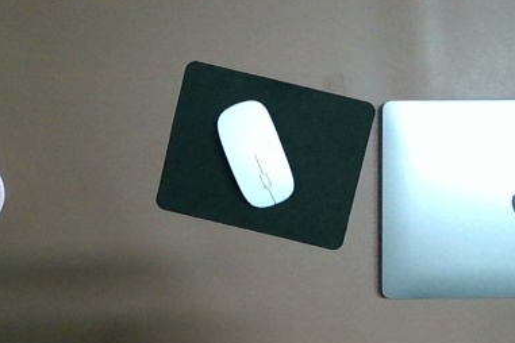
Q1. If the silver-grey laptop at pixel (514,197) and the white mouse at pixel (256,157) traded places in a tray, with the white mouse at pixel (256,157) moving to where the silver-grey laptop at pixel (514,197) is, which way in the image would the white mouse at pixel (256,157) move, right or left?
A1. right

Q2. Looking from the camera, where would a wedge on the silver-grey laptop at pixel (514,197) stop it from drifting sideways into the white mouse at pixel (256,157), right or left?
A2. left

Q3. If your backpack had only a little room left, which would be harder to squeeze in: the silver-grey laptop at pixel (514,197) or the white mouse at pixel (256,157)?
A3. the silver-grey laptop

